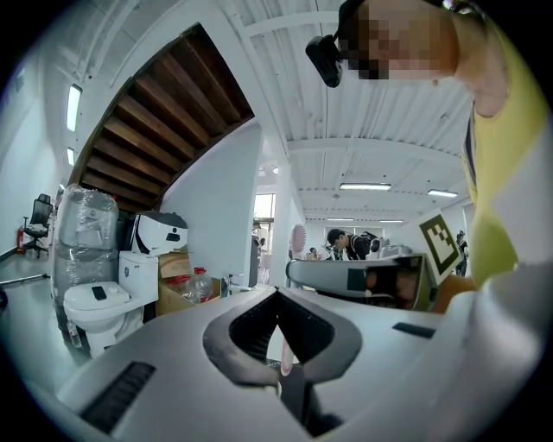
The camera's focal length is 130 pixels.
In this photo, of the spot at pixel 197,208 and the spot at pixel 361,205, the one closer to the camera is the spot at pixel 197,208.
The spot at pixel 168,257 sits 89 cm from the camera.
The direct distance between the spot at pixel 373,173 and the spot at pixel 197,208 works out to 354 cm.
